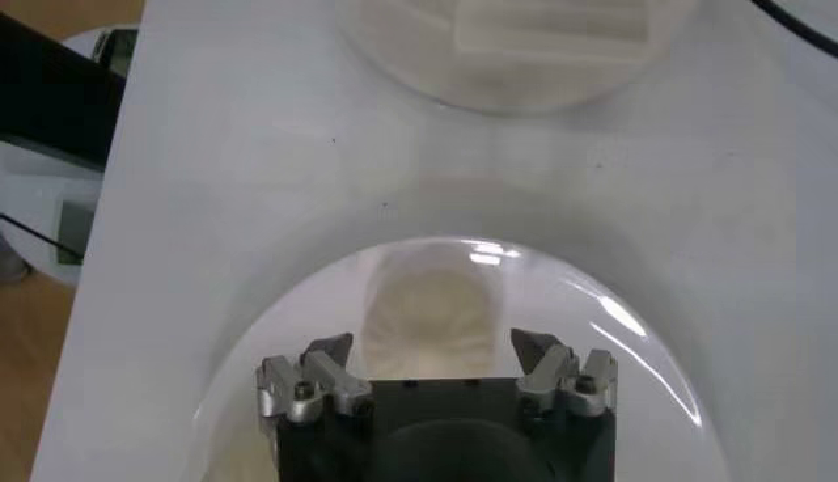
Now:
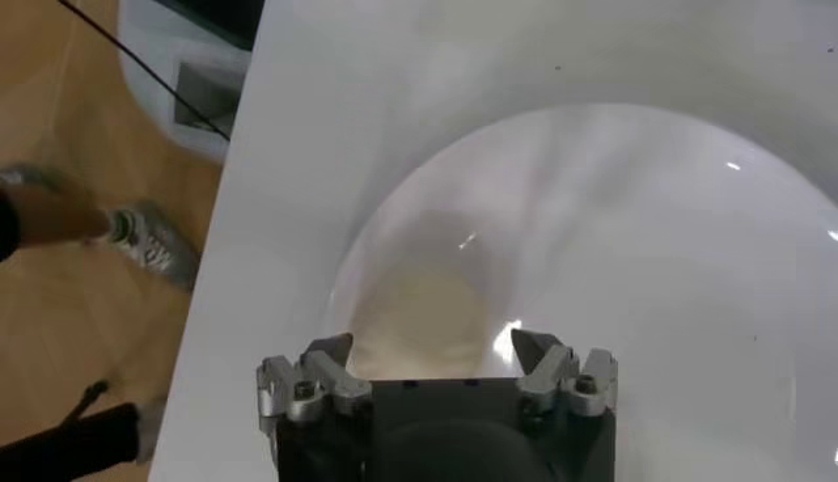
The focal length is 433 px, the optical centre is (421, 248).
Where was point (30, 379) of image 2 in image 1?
out of view
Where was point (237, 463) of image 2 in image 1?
out of view
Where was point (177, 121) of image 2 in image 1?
[60, 264]
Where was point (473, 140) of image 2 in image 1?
[309, 284]
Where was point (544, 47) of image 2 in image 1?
[371, 188]
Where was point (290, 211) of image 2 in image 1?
[141, 372]
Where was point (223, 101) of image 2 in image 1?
hidden
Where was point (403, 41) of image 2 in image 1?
[244, 195]
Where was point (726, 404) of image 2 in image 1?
out of view
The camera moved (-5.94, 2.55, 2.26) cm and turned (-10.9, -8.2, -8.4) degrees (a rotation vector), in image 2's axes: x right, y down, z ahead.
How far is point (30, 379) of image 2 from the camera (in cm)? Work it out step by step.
In image 1: out of view, so can't triangulate
Depth by eye ≈ 117.7 cm
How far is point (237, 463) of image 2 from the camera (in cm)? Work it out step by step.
In image 1: out of view, so can't triangulate
Depth by eye ≈ 29.7 cm
